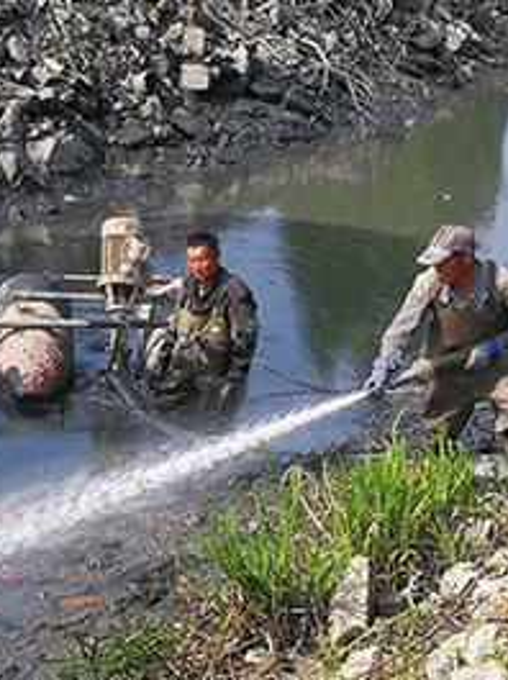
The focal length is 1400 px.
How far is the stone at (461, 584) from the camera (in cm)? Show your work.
Edges: (472, 563), (440, 598)
True size ≈ 17.9 cm
Apparent size = √((472 − 440)² + (598 − 563)²) = 47 px
Depth = focal length × true size ÷ apparent size = 1400 × 17.9 ÷ 47 = 533.2 cm
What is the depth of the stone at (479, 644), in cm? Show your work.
Edges: (487, 623), (472, 664)
True size ≈ 14.6 cm
Apparent size = √((487 − 472)² + (664 − 623)²) = 44 px
Depth = focal length × true size ÷ apparent size = 1400 × 14.6 ÷ 44 = 464.5 cm
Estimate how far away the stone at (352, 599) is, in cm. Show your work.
Edges: (355, 556), (347, 639)
True size ≈ 31.7 cm
Apparent size = √((355 − 347)² + (639 − 556)²) = 83 px
Depth = focal length × true size ÷ apparent size = 1400 × 31.7 ÷ 83 = 534.7 cm
